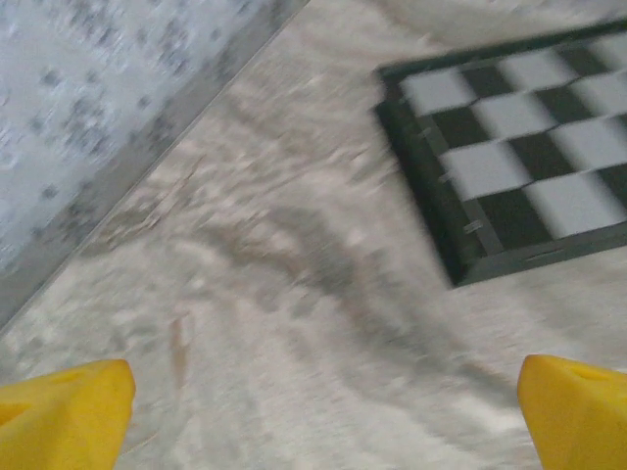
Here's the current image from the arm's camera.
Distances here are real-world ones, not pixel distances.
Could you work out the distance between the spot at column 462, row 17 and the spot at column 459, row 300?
Somewhere around 0.325 meters.
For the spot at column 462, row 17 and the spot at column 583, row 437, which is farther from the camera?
That's the spot at column 462, row 17.
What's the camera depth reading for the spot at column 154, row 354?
Estimated at 0.244 meters.
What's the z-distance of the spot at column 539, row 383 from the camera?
Depth: 0.085 meters.
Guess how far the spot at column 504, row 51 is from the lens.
It's about 0.308 meters away.
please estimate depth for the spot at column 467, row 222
Looks like 0.230 meters.
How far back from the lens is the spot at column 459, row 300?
It's roughly 0.248 meters from the lens.
